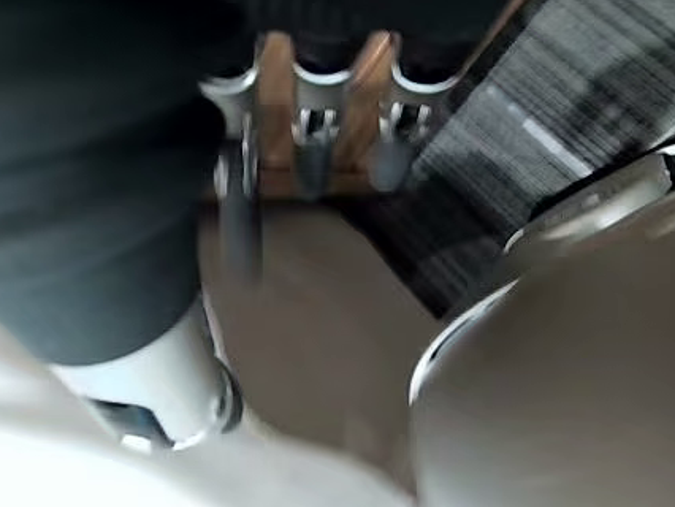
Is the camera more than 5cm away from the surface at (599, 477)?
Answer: yes
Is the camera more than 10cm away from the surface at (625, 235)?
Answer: yes
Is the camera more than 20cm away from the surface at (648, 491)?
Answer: no
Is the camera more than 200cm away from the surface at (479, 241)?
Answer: no
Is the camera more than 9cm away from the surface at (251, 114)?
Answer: yes
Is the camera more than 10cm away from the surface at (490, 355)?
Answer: yes
